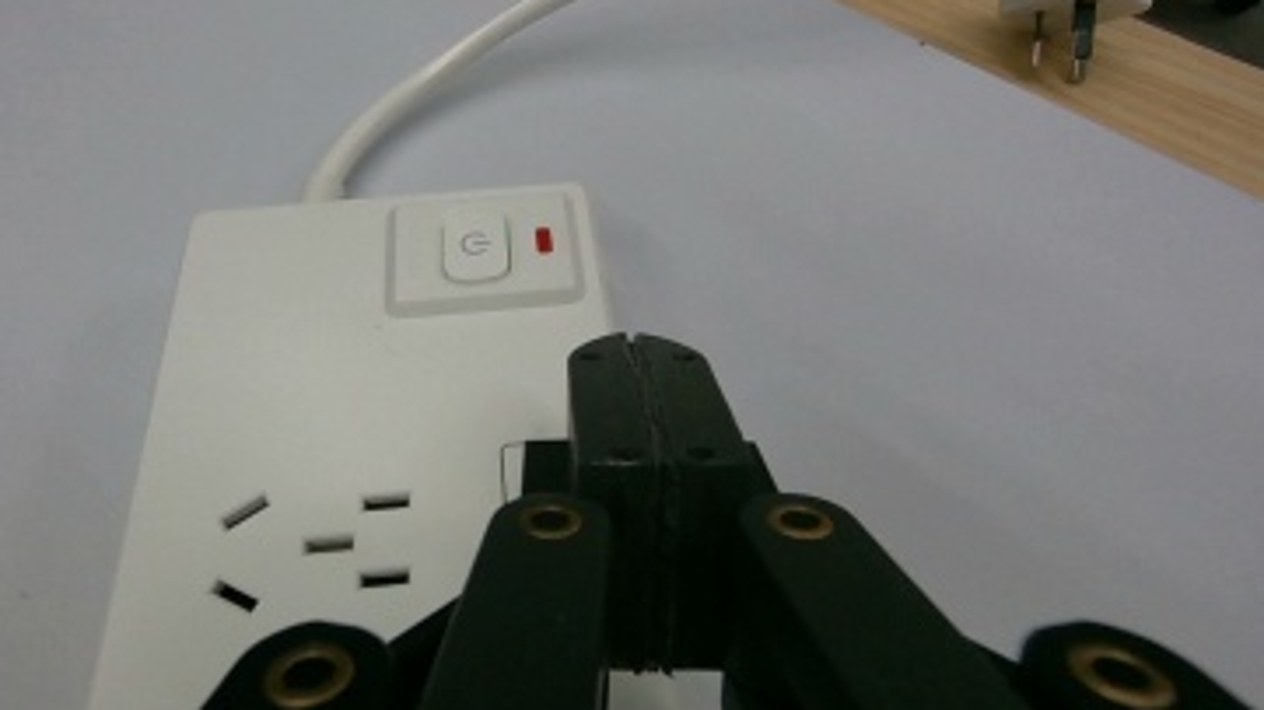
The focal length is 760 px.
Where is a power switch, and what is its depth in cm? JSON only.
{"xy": [477, 232], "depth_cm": 15.3}
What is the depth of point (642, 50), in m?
0.227
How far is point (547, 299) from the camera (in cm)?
14.6
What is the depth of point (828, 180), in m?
0.198
